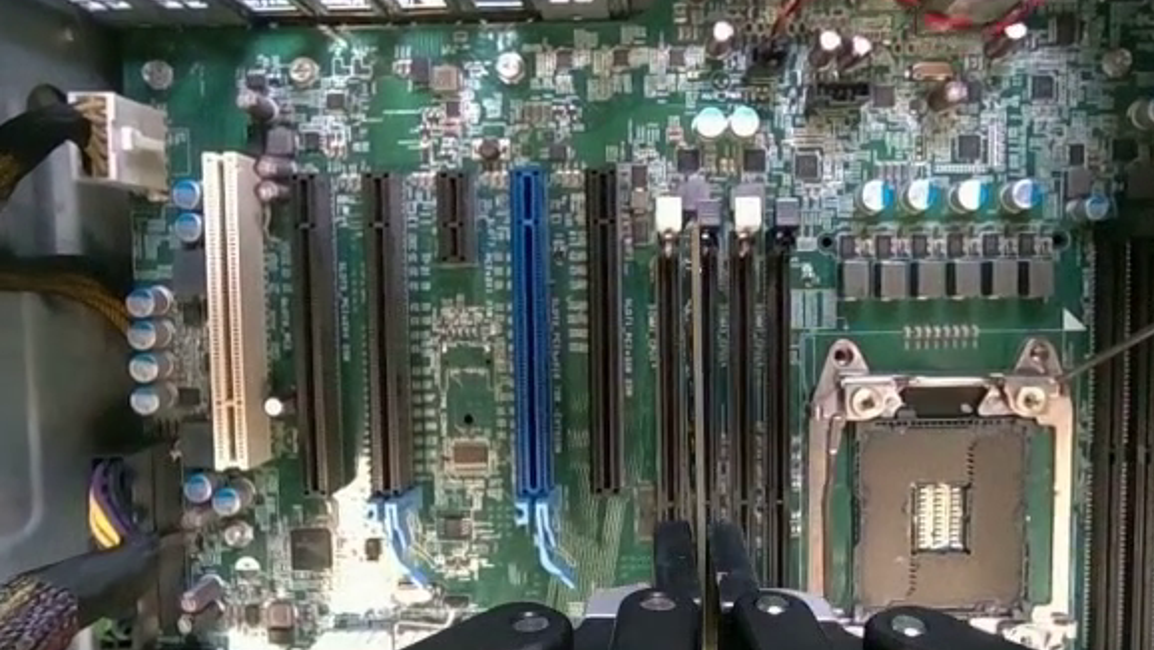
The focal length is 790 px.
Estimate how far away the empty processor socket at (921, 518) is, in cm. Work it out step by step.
Physical size ≈ 4.8 cm
Edge pixels: (860, 518), (1023, 520)
Size in pixels = √((1023 − 860)² + (520 − 518)²) = 163 px
Depth = focal length × physical size ÷ size in pixels = 790 × 4.8 ÷ 163 = 23.3 cm
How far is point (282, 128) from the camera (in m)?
0.221
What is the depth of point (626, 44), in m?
0.222
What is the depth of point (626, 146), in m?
0.223
